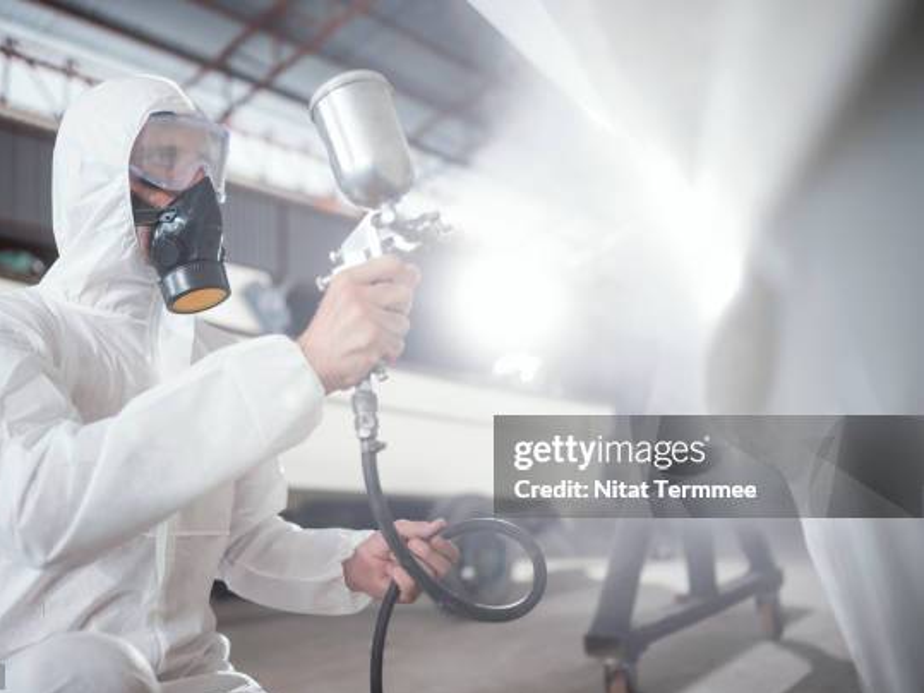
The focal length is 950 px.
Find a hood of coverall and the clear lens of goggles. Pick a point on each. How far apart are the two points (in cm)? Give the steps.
Hood of coverall: at (105, 198), depth ≈ 113.2 cm
Clear lens of goggles: at (180, 151), depth ≈ 120.4 cm
Gap in the image plane ≈ 10.1 cm
Depth gap = 120.4 - 113.2 = 7.2 cm
Total distance = √(gap in the image plane² + depth gap²) = √(10.1² + 7.2²) = 12.4 cm
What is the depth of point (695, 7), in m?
1.14
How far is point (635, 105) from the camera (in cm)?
119.0
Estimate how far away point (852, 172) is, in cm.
108.8
